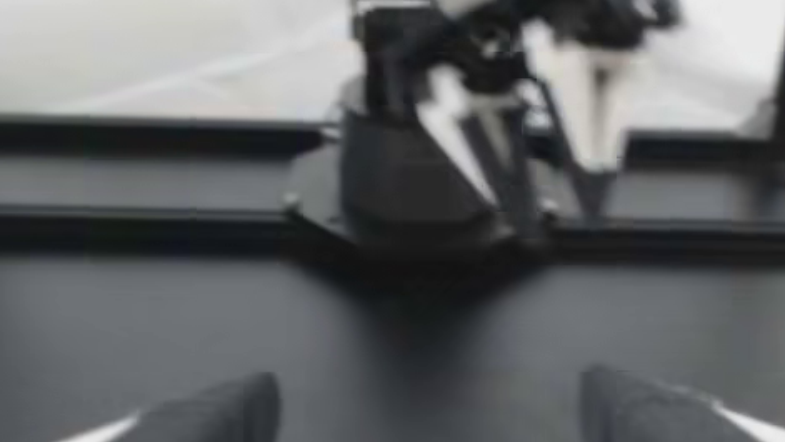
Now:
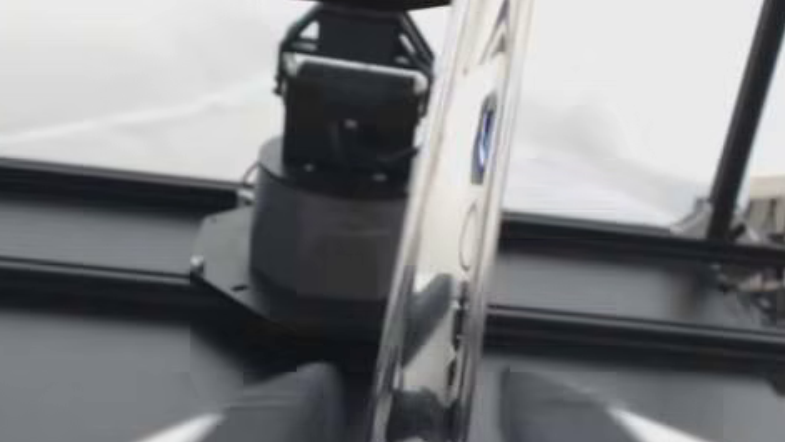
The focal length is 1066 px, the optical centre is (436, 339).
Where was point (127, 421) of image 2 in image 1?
[246, 346]
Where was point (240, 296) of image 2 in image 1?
[335, 227]
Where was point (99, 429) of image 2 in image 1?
[222, 355]
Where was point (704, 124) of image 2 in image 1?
[765, 25]
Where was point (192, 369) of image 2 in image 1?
[298, 297]
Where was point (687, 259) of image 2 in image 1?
[753, 160]
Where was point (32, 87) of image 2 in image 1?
[124, 47]
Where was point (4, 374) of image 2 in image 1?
[134, 313]
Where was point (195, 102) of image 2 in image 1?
[275, 48]
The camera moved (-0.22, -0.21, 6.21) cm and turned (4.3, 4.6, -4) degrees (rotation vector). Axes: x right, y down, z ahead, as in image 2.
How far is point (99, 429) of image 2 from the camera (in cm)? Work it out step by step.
Same point in image 1: (222, 355)
Lens distortion: small
Without the rotation = (222, 355) rotated by (-4.3, -4.6, 4) degrees = (127, 418)
Shift in x = 127 - 99 = 28 px
Pixels from centre = 127 - 436 = -309 px
Depth = (focal length · move right - pixels from centre · move ahead) / shift = (1066 · (-0.22) - (-309) · 6.21) / 28 = (-234.52 - (-1918.89)) / 28 = 1684.37 / 28 = 60.2 cm
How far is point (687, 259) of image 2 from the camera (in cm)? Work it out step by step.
Same point in image 1: (753, 160)
Lens distortion: small
Without the rotation = (753, 160) rotated by (-4.3, -4.6, 4) degrees = (668, 263)
Shift in x = 668 - 687 = -19 px
Pixels from centre = 668 - 436 = 232 px
Depth = (focal length · move right - pixels from centre · move ahead) / shift = (1066 · (-0.22) - 232 · 6.21) / (-19) = (-234.52 - 1440.72) / (-19) = -1675.24 / (-19) = 88.2 cm
